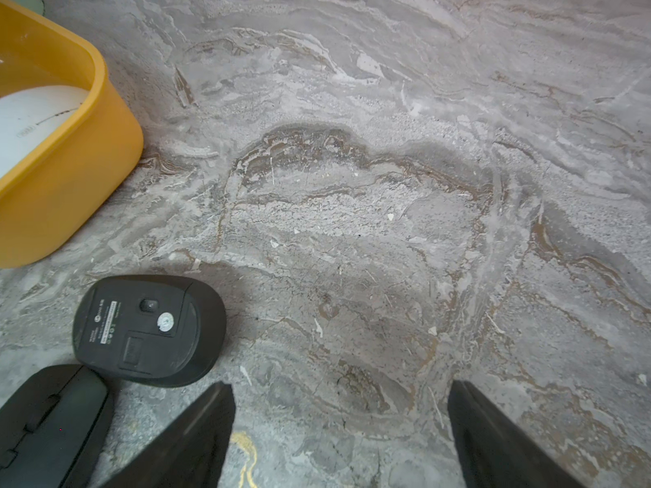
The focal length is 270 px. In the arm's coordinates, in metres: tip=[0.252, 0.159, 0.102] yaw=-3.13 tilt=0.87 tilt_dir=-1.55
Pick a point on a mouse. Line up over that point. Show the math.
Mouse: pixel (38, 446)
Where the gripper would land: (345, 382)
Gap right in the picture ≈ -0.162 m
Gap up in the picture ≈ -0.030 m
Picture right, in the arm's axes = (cos(yaw), sin(yaw)) = (cos(-3.13), sin(-3.13)) = (-1.000, -0.012)
Picture up, in the arm's axes = (-sin(yaw), cos(yaw)) = (0.012, -1.000)
Move = gap right × picture right + gap up × picture up = -0.162 × (-1.000, -0.012) + (-0.030) × (0.012, -1.000) = (0.162, 0.032) m
Target = tip + move = (0.252, 0.159) + (0.162, 0.032) = (0.414, 0.191) m
Distance to move = √(0.162² + 0.032²) = 0.165 m
Lined up already (within 0.02 m)? 0.165 ≥ 0.02, so no
